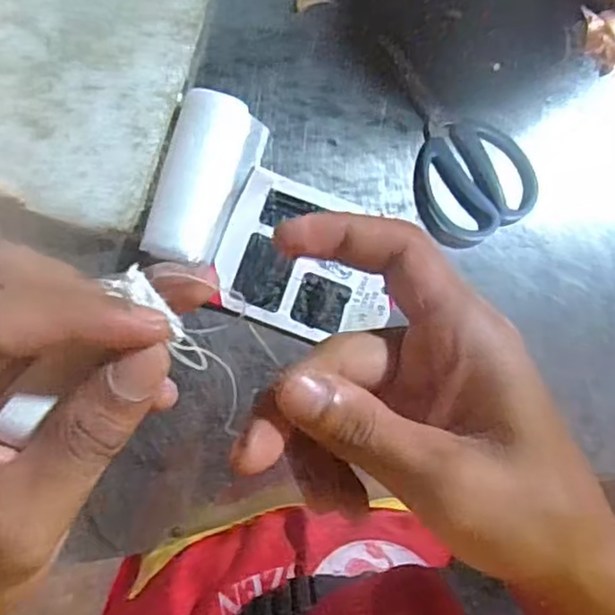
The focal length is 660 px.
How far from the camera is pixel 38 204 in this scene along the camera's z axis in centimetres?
53.8

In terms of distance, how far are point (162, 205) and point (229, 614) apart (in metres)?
0.309

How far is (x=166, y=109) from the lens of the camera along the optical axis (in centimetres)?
54.7

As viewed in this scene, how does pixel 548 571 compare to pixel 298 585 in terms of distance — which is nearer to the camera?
pixel 548 571

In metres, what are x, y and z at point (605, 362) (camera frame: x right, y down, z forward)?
(0.255, 0.047, 0.559)

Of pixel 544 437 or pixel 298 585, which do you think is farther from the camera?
pixel 298 585

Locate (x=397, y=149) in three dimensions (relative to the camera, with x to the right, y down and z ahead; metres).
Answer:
(0.077, -0.135, 0.561)

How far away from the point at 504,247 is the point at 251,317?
22.1 cm

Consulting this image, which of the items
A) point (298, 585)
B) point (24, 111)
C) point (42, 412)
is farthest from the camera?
point (24, 111)

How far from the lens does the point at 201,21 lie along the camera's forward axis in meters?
0.557

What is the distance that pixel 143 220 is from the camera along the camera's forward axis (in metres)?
0.543

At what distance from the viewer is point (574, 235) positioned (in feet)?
1.813

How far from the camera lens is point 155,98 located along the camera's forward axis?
54.5 centimetres

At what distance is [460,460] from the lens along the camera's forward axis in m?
0.202

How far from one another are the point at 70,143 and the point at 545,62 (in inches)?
16.38

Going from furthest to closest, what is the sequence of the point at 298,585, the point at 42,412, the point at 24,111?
1. the point at 24,111
2. the point at 298,585
3. the point at 42,412

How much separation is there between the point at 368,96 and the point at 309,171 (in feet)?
0.282

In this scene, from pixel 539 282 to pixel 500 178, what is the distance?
0.094 m

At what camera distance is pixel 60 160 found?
540 mm

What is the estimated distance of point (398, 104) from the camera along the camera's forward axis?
1.876 feet

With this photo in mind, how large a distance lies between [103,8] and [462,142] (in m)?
0.326

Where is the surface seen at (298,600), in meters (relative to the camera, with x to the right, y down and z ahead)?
(-0.005, 0.169, 0.386)

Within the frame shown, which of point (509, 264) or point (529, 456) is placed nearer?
point (529, 456)
